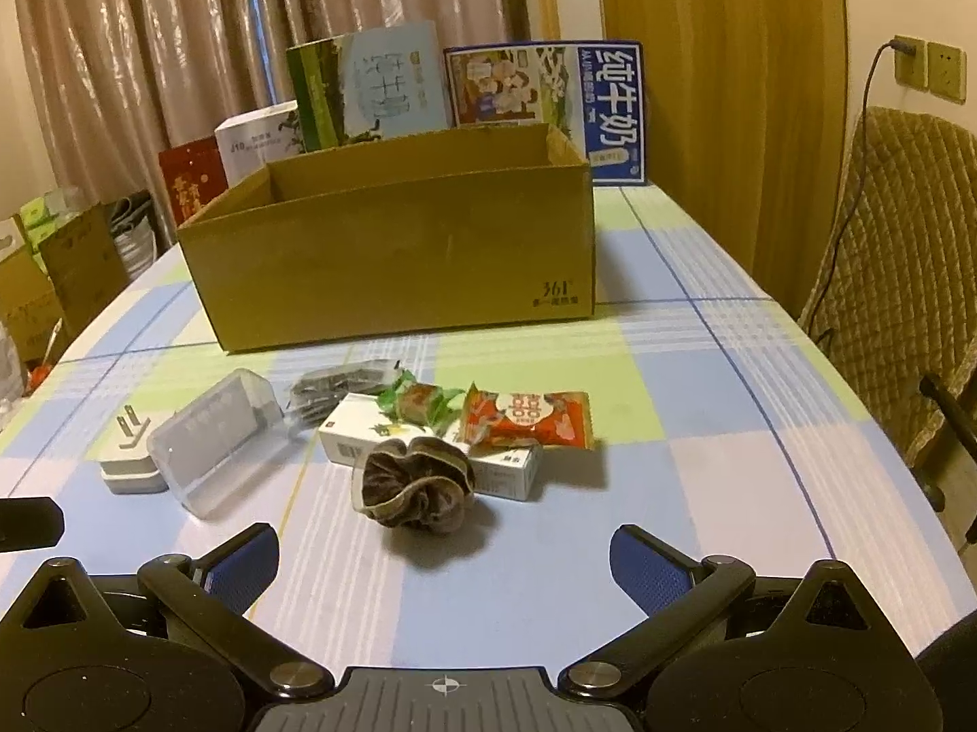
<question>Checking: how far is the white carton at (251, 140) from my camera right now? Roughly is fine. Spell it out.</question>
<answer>Six hundred twenty-nine millimetres.</answer>
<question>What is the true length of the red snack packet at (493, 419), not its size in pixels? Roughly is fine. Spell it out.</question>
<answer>Sixty-nine millimetres.</answer>
